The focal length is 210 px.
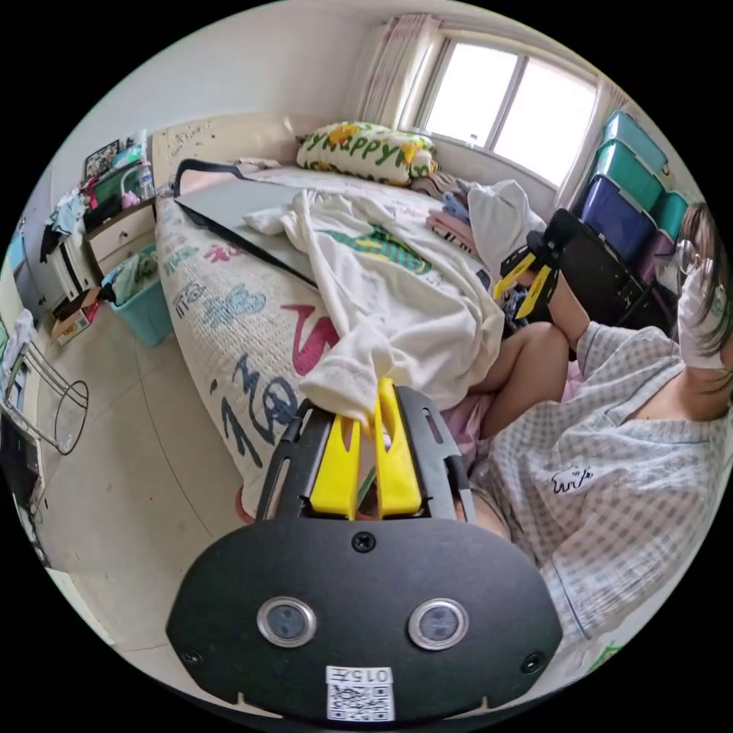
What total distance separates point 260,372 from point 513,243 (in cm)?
68.2

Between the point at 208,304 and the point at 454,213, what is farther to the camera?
the point at 454,213

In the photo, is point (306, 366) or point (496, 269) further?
point (496, 269)

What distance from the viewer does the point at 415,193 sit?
1054mm

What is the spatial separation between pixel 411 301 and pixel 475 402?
0.338 meters

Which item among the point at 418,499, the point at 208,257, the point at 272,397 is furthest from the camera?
the point at 208,257

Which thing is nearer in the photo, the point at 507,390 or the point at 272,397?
the point at 272,397

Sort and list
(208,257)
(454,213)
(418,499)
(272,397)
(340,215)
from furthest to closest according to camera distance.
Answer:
1. (454,213)
2. (340,215)
3. (208,257)
4. (272,397)
5. (418,499)

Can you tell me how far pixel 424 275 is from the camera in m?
0.339

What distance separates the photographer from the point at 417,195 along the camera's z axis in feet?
3.337

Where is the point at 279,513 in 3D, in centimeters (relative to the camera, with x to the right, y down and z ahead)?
(-2.8, 4.4, 5.6)

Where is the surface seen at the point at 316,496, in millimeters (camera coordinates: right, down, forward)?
(-17, 40, 63)

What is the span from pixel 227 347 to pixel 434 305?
0.910ft

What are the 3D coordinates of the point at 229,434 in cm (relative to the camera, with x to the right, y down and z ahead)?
(-14.9, 6.5, 19.7)

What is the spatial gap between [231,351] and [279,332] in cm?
5.9

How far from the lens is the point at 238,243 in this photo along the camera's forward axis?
12.12 inches

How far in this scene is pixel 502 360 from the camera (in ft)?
1.494

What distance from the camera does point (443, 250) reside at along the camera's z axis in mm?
418

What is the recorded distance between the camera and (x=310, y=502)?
0.204 feet

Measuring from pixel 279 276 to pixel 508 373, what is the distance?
515 millimetres

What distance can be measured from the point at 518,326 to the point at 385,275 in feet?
2.193

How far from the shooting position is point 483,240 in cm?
48.9

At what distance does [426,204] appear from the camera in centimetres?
85.0
